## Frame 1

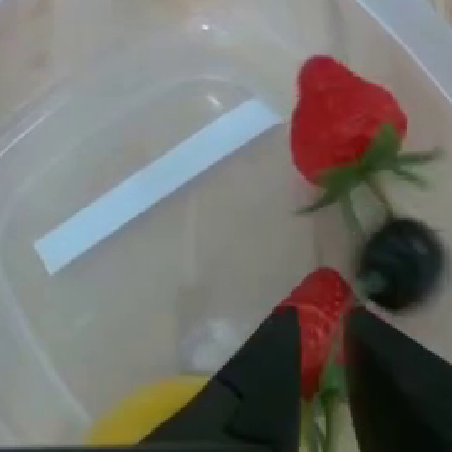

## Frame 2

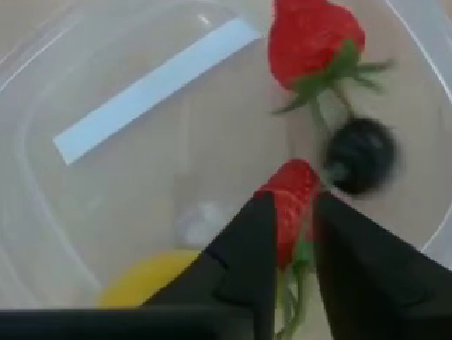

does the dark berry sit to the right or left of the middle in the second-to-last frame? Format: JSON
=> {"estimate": "right"}
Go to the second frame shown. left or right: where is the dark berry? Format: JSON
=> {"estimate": "right"}
